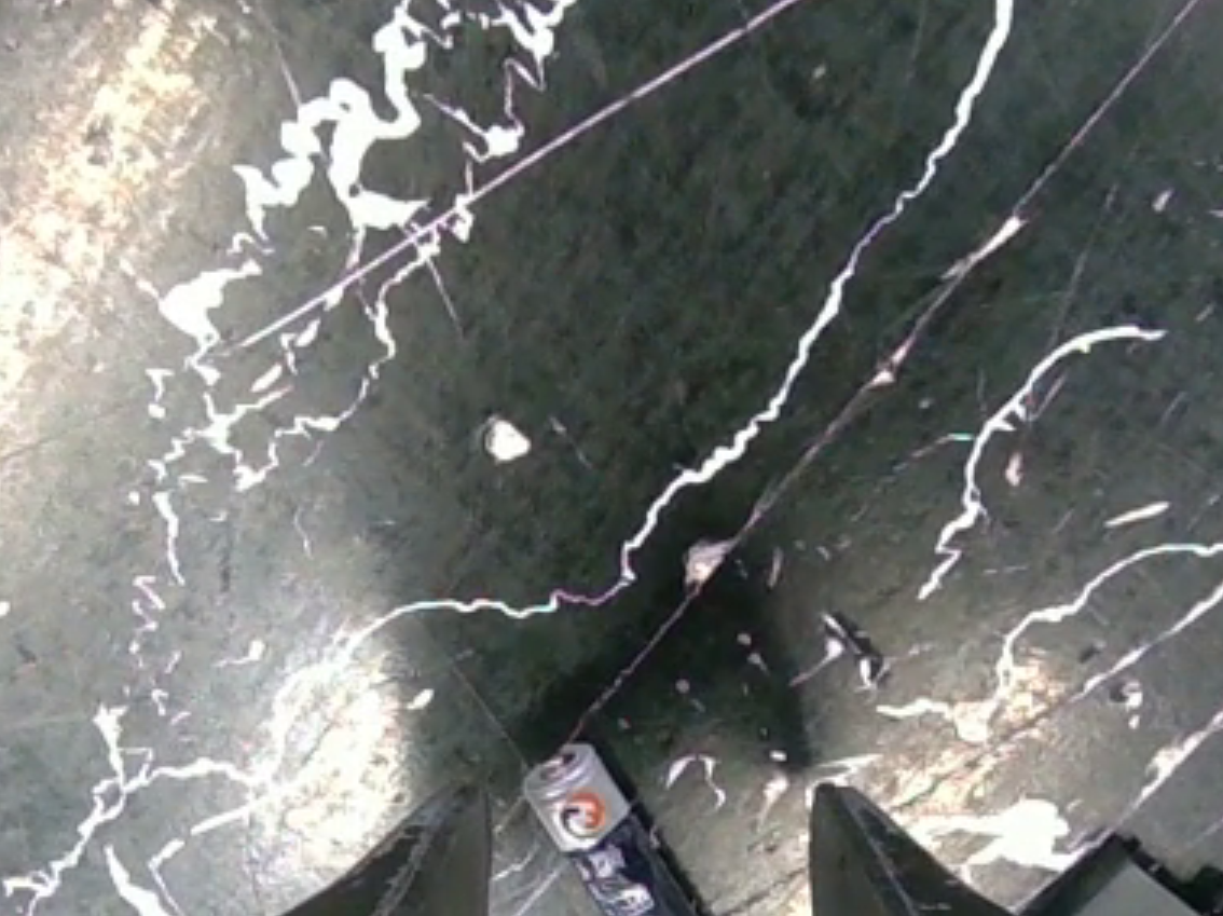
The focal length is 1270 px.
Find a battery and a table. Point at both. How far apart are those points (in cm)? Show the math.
Battery: pixel (632, 891), depth ≈ 15.7 cm
Table: pixel (11, 283), depth ≈ 13.7 cm
Offset across the image ≈ 9.7 cm
Depth offset = 15.7 − 13.7 = 2.0 cm
Total distance = √(offset across the image² + depth offset²) = √(9.7² + 2.0²) = 9.9 cm
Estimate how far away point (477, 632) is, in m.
0.15
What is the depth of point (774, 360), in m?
0.14
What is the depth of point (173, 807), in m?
0.16
